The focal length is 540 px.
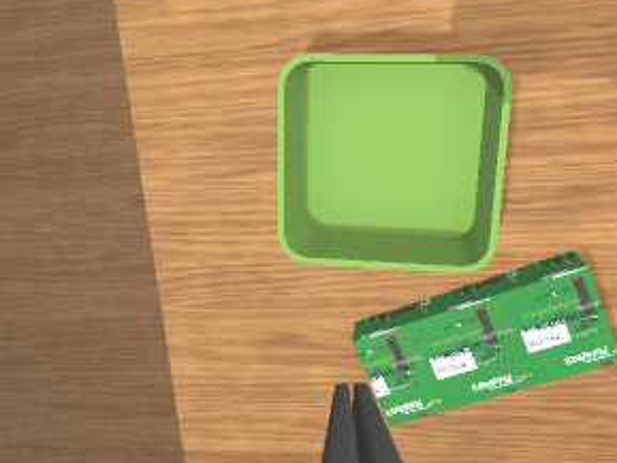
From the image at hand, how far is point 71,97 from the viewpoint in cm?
147.4

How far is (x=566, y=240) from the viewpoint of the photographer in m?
0.469

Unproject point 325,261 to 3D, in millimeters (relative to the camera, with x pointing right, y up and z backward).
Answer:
(13, -23, -423)

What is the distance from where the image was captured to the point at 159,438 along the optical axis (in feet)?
5.726

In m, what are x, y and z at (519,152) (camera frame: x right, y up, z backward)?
(0.178, 0.067, -0.455)

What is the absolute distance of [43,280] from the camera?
5.410 ft

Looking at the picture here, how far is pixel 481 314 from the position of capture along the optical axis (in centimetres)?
45.7

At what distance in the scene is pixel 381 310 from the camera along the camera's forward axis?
1.684ft

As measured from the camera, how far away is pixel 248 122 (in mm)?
482

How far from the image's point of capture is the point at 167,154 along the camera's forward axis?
0.502 meters
